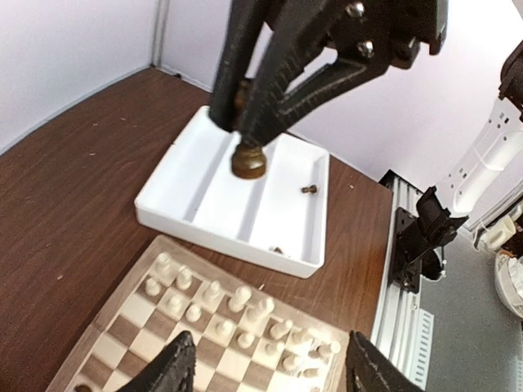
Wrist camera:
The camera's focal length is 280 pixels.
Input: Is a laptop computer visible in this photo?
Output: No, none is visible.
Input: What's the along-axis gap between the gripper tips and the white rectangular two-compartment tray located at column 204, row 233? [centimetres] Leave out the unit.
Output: 24
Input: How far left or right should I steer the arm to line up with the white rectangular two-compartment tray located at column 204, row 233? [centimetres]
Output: left: 9
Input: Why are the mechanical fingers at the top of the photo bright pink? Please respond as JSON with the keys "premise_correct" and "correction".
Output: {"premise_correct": false, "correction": "The mechanical fingers at the top of the photo are black, not bright pink."}
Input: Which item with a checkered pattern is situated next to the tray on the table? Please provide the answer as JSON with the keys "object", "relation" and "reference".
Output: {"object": "chessboard", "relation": "next to", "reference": "tray"}
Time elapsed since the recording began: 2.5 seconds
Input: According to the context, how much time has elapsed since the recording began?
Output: The elapsed time is 2.5 seconds.
